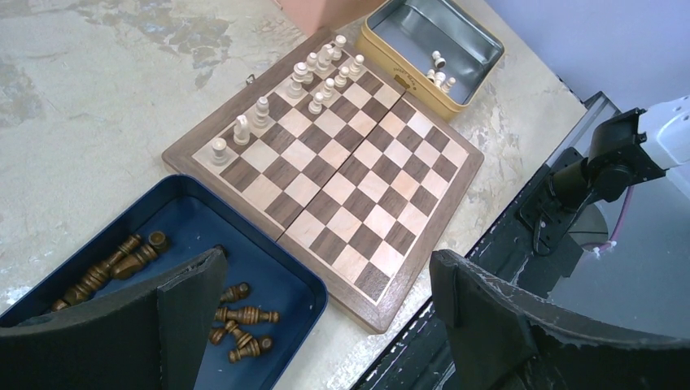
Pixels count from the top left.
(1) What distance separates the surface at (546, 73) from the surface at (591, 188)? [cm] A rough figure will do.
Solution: 30
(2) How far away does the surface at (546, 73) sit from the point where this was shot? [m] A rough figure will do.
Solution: 0.66
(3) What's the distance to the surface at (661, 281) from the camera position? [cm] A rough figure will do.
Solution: 54
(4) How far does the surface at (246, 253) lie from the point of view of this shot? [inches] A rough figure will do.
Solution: 14
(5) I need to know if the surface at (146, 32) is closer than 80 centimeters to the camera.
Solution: Yes
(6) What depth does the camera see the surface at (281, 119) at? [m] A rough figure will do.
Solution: 0.40
